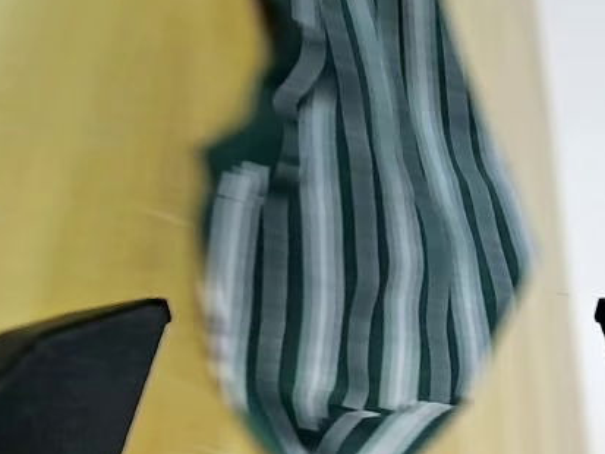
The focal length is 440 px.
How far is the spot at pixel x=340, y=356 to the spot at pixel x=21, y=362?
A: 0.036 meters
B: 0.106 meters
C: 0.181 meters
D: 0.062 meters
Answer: C
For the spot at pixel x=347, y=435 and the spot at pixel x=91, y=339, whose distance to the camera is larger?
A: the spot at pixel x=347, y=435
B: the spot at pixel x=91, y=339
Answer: A
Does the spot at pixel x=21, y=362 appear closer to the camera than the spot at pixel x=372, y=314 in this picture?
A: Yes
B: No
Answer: A
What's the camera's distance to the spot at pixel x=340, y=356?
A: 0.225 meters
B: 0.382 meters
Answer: A
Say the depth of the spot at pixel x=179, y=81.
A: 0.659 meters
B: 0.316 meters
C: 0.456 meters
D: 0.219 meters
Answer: D
